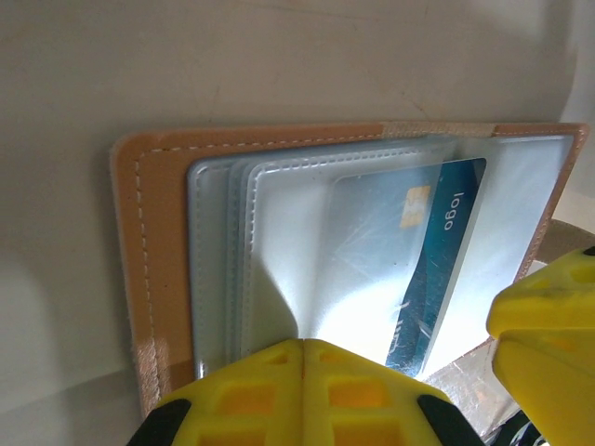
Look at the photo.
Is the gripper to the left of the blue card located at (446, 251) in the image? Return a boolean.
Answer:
True
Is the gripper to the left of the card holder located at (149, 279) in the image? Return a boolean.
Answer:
False
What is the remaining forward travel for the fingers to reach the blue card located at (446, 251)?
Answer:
32 mm
